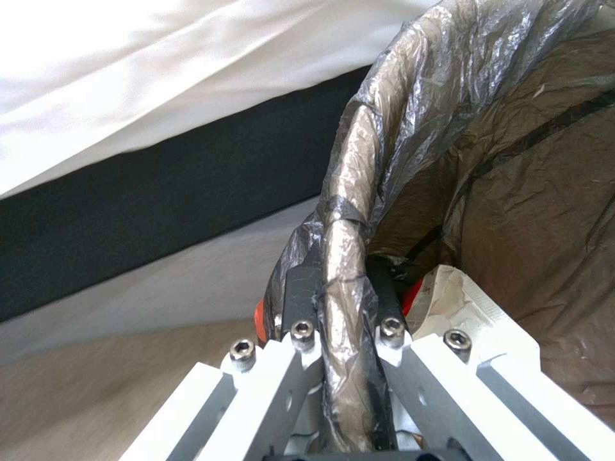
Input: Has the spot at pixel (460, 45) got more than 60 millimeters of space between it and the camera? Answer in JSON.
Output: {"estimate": true}
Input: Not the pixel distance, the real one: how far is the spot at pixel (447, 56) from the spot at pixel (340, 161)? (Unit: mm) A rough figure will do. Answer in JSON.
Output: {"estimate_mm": 64}
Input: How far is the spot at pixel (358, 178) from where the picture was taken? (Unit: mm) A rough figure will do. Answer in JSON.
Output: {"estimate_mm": 119}
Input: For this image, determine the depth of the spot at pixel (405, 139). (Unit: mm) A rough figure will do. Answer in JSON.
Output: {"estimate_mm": 139}
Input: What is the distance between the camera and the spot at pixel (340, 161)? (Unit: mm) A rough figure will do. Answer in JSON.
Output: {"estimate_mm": 123}
